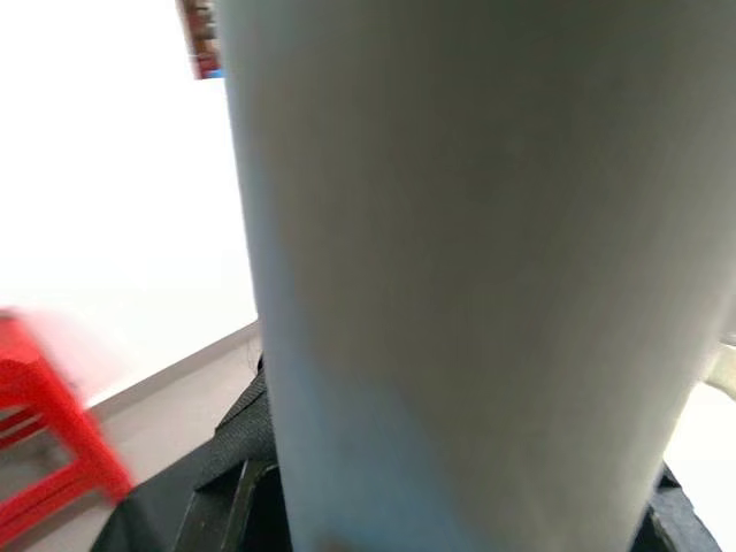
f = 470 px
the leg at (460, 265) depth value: 4.9 centimeters
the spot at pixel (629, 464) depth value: 5.8 centimeters
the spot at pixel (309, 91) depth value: 4.9 centimeters
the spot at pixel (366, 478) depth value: 6.0 centimeters
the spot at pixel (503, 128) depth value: 4.6 centimeters
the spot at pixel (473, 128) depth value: 4.7 centimeters
